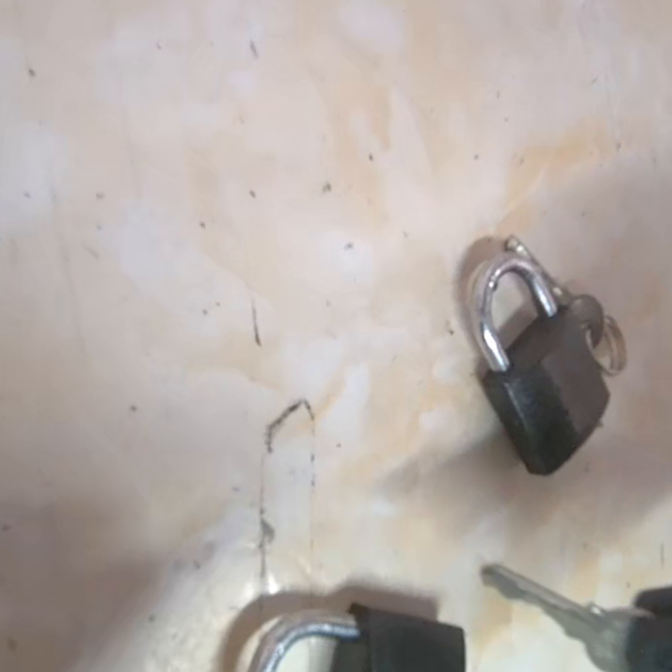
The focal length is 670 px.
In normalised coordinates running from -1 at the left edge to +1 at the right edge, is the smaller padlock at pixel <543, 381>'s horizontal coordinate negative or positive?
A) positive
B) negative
A
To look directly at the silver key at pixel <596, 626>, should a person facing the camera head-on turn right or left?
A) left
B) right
A
